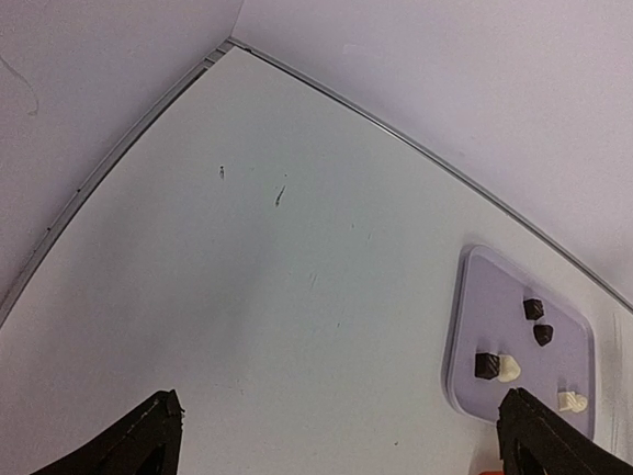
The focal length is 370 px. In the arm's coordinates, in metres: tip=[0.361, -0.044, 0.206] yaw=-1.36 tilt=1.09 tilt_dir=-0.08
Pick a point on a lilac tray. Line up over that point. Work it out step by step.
Lilac tray: pixel (490, 323)
Where the gripper would land: (211, 425)
Gap right in the picture: about 0.306 m
Gap up in the picture: about 0.122 m
Picture right, in the arm's axes = (cos(yaw), sin(yaw)) = (cos(-1.36), sin(-1.36)) = (0.209, -0.978)
Picture up, in the arm's axes = (-sin(yaw), cos(yaw)) = (0.978, 0.209)
Move = gap right * picture right + gap up * picture up = 0.306 * (0.209, -0.978) + 0.122 * (0.978, 0.209) = (0.183, -0.274) m
Target = tip + move = (0.361, -0.044) + (0.183, -0.274) = (0.544, -0.318) m
Distance to move = sqrt(0.183^2 + (-0.274)^2) = 0.329 m
Lined up already (within 0.02 m)? 0.329 >= 0.02, so no
